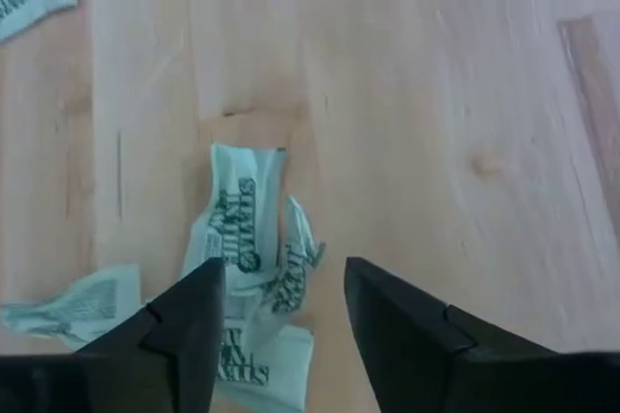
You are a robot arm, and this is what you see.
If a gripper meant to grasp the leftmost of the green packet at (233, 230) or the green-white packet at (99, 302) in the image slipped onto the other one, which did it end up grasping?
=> the green packet
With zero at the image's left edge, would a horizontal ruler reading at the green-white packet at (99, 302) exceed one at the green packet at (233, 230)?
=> no
